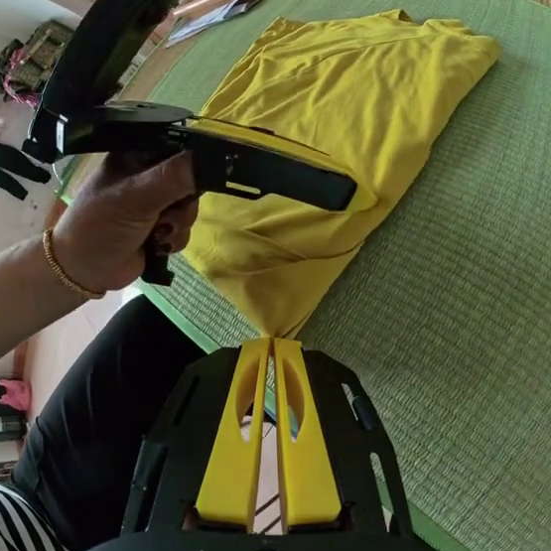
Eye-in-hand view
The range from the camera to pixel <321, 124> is 31.6 centimetres.
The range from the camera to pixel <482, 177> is 23.1 centimetres.
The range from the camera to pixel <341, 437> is 6.9 centimetres.
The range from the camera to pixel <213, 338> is 30.6 centimetres.
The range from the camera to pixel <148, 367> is 34.9 centimetres.
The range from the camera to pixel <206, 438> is 6.7 centimetres.
